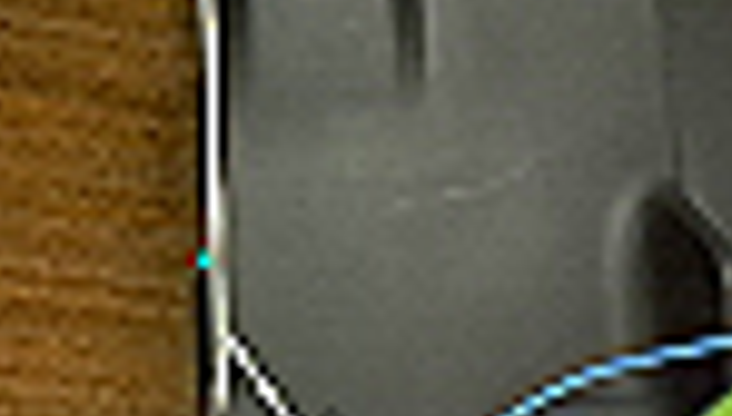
depth of the surface at 380,133: 17.0 in
depth of the surface at 440,4: 17.8 in
depth of the surface at 281,183: 16.6 in
